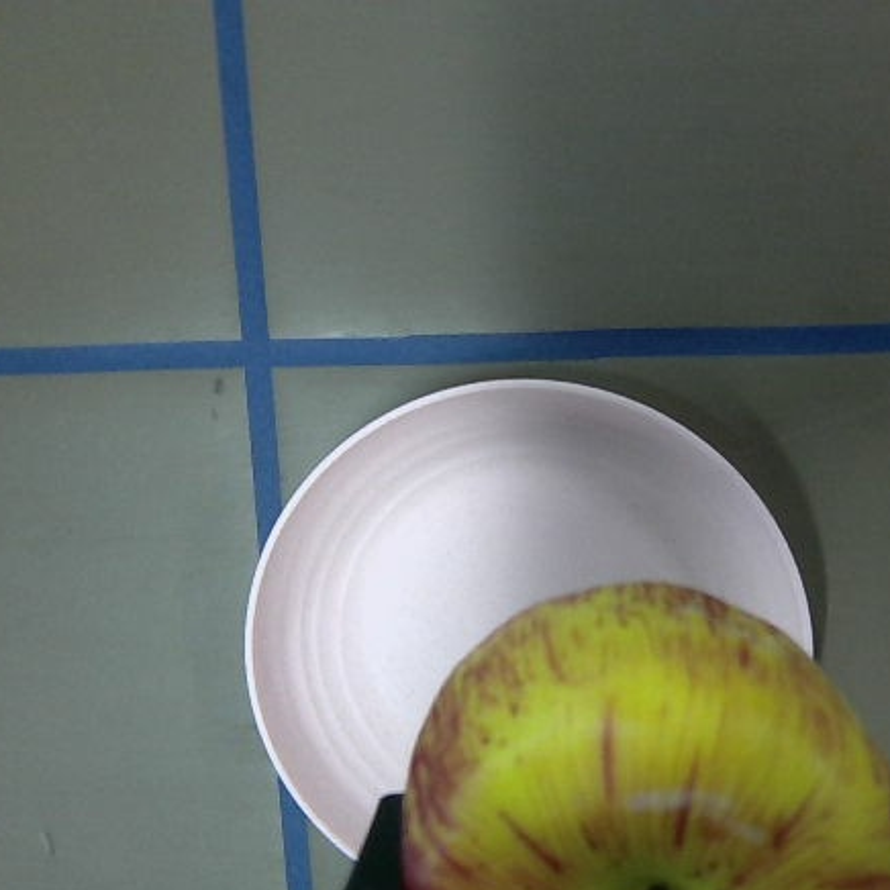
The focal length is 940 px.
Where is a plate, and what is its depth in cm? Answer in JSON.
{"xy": [495, 499], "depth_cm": 34.5}
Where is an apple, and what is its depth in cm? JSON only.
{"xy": [650, 795], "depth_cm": 11.7}
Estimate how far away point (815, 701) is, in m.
0.13
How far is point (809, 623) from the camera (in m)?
0.32
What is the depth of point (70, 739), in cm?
37.5
